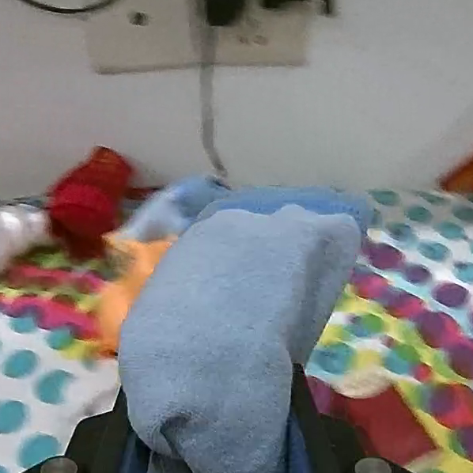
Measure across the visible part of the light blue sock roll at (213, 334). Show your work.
Physical size ≈ 4.0 cm
Edges: (131, 309), (306, 362)
Size in the image = √((306 − 131)² + (362 − 309)²) = 183 px
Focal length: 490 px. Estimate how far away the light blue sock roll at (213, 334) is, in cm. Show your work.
Depth = focal length × physical size / size in the image = 490 × 4.0 / 183 = 10.7 cm
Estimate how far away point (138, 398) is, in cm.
9.1
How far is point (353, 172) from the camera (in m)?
0.422
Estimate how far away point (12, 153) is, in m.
0.430
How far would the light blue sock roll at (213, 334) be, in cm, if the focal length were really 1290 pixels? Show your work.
Depth = focal length × physical size / size in the image = 1290 × 4.0 / 183 = 28.2 cm
